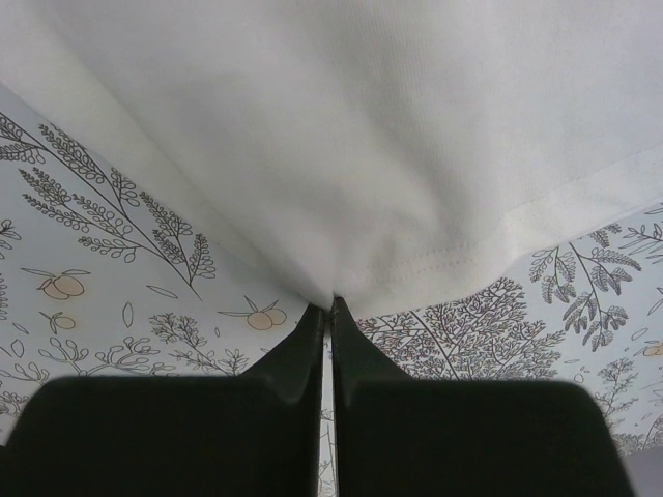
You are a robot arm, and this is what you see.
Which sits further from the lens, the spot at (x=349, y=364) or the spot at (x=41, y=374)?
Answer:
The spot at (x=41, y=374).
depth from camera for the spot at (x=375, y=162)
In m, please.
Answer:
Approx. 0.115 m.
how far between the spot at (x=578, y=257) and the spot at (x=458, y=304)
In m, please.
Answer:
Approx. 0.047 m.
